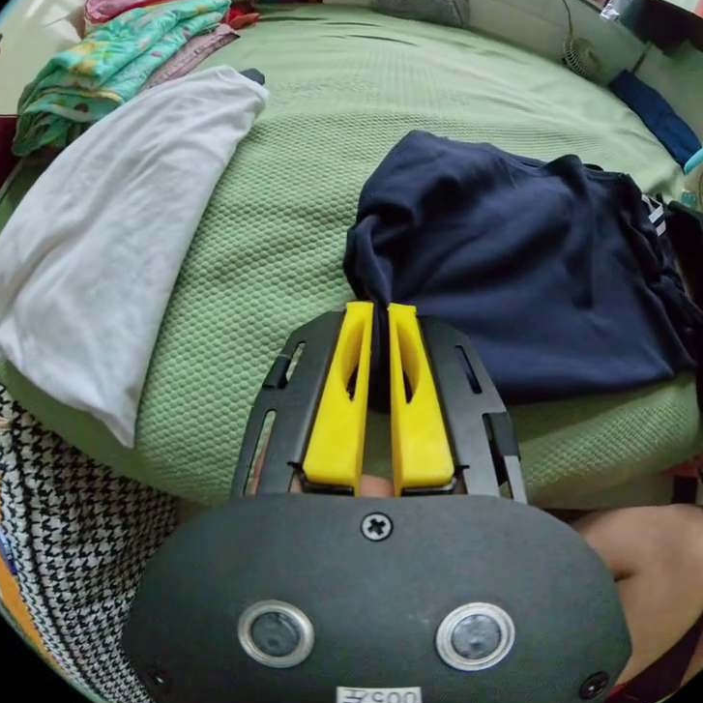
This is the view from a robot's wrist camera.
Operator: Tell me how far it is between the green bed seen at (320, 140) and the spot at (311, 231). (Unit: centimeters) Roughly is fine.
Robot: 13 cm
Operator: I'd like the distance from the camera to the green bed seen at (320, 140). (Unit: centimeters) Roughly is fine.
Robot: 25 cm
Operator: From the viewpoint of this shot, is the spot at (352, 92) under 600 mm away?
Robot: yep
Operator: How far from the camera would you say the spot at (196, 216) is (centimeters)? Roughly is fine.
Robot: 20 cm
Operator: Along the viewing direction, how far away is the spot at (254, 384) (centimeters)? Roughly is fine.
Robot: 21 cm
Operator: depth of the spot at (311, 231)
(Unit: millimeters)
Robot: 226 mm
